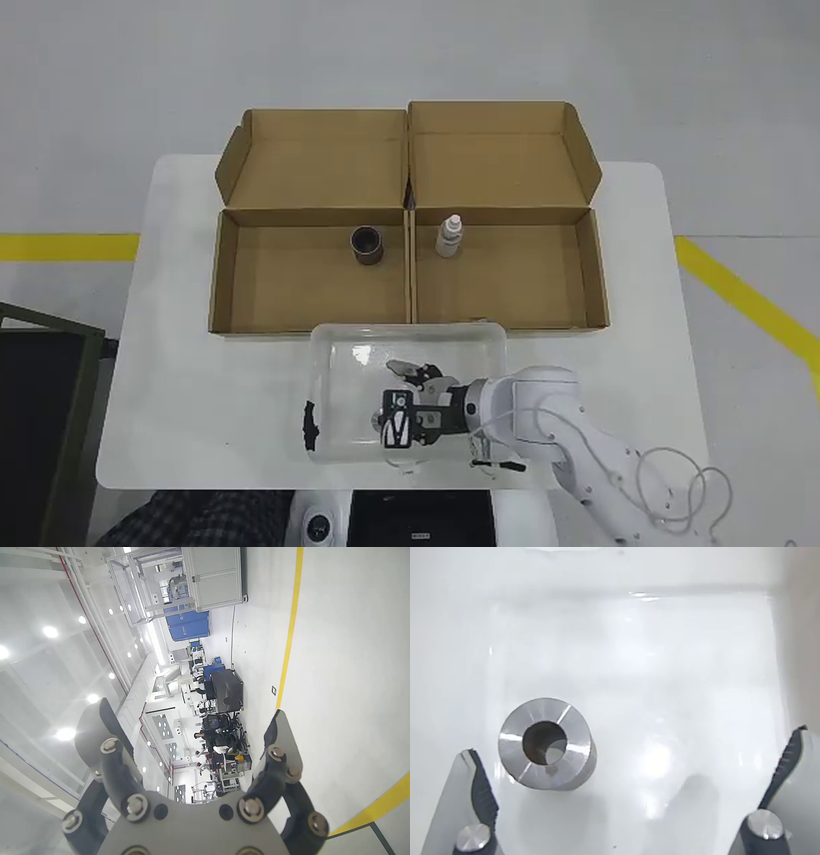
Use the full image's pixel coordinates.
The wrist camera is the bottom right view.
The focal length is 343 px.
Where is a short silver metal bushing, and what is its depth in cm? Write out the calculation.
Pixel: (546, 746)
Edges: (498, 744), (594, 744)
Apparent span = 594 - 498 = 96 px
True span ~ 3.9 cm
Distance from the camera = focal length * true span / apparent span = 343 * 3.9 / 96 = 13.9 cm
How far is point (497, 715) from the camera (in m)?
0.191
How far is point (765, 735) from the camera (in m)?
0.192
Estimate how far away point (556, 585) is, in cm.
19.3
